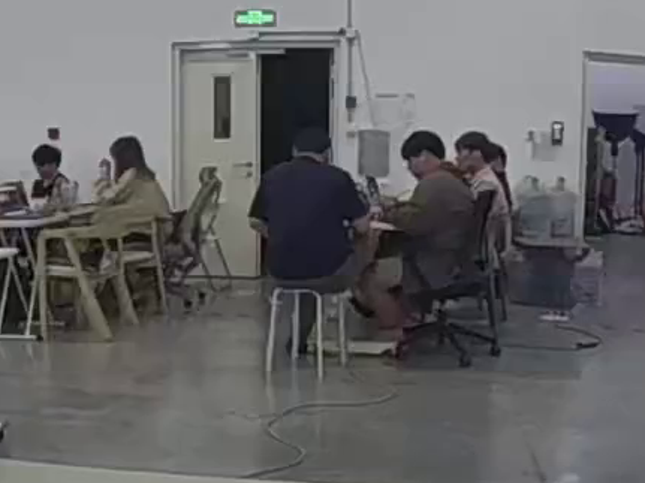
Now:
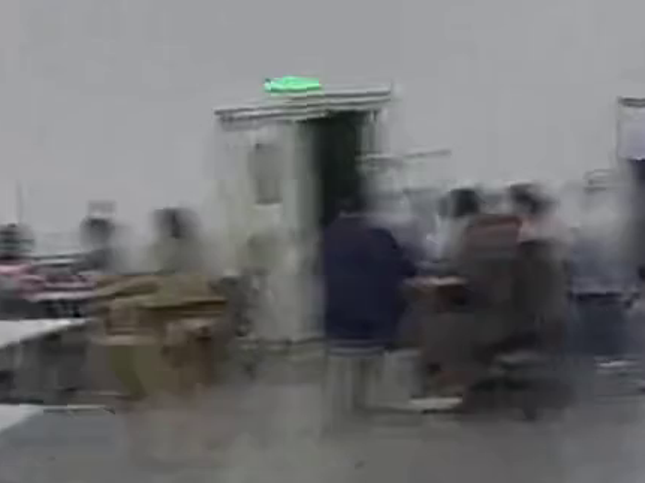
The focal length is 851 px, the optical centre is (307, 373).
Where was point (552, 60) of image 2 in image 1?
[521, 10]
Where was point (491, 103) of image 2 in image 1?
[456, 50]
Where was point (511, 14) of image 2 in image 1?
out of view
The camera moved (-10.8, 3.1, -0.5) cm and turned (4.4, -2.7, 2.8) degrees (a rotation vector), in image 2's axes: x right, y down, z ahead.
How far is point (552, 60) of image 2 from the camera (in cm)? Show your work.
Match in image 1: (521, 10)
Lens distortion: too large to triangulate
Estimated depth ≈ 650.4 cm
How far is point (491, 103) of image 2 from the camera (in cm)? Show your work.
Match in image 1: (456, 50)
Lens distortion: too large to triangulate
Estimated depth ≈ 661.7 cm
